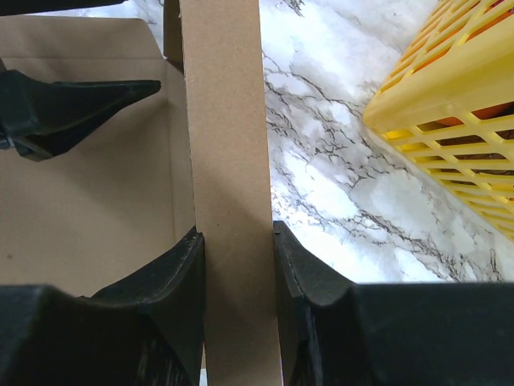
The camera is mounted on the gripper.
The axial distance from the jaws to the yellow basket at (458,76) is 40 millimeters.
Compared with the jaws, the yellow basket is off to the right.
